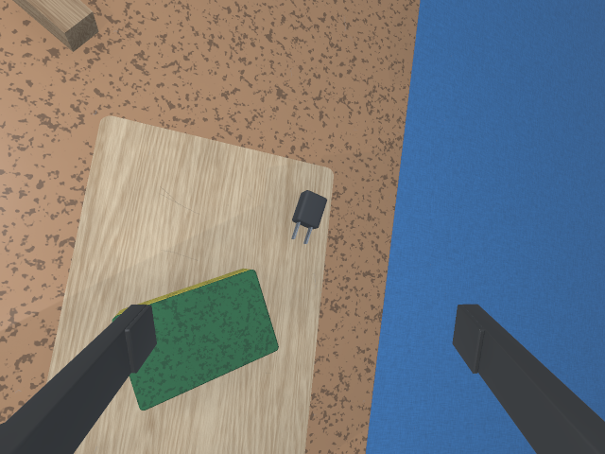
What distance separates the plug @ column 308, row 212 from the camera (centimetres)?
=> 30.5cm
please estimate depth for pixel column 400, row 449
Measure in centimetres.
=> 108.7cm
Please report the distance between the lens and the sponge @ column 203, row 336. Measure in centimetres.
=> 24.7cm
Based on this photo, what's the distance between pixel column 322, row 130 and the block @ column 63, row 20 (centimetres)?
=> 21.9cm
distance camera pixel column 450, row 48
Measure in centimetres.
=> 131.6cm
